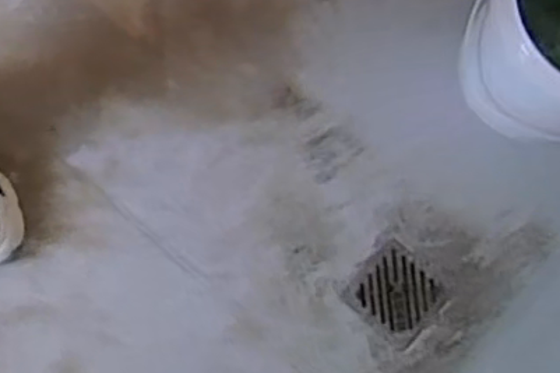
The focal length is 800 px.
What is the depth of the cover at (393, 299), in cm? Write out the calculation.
Opposite edges: (364, 262), (430, 322)
Physical size ≈ 10.3 cm
Size in the image = √((430 − 364)² + (322 − 262)²) = 89 px
Distance = focal length × physical size ÷ size in the image = 800 × 10.3 ÷ 89 = 92.6 cm
